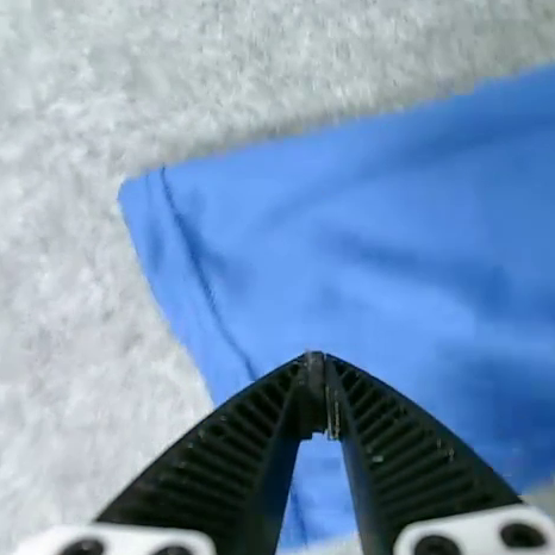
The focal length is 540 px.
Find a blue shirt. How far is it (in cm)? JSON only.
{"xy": [515, 274], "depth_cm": 19.7}
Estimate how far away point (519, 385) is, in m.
0.205
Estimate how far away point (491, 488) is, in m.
0.086
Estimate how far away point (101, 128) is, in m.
0.190
